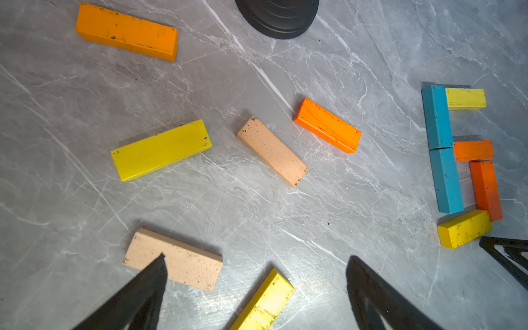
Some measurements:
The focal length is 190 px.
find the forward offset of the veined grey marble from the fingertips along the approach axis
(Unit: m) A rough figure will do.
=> Around 0.13 m.
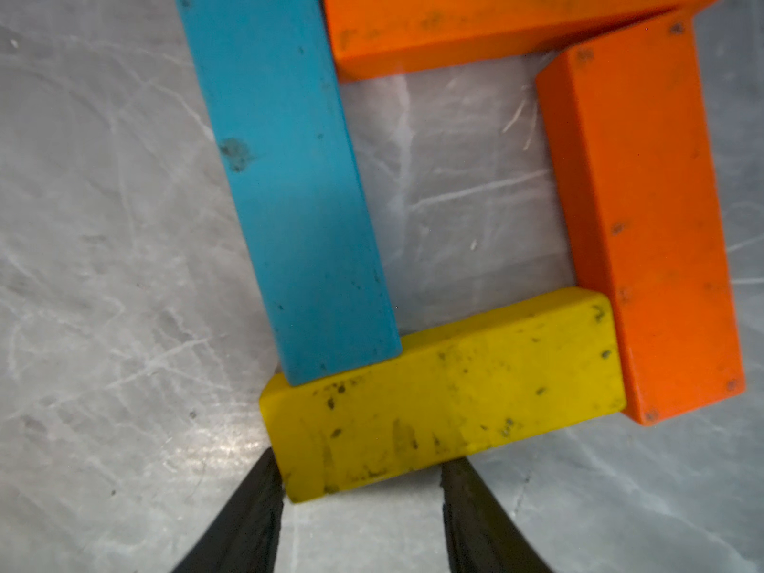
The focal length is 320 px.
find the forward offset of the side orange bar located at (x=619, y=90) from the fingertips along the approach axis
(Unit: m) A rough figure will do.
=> Around 0.02 m.
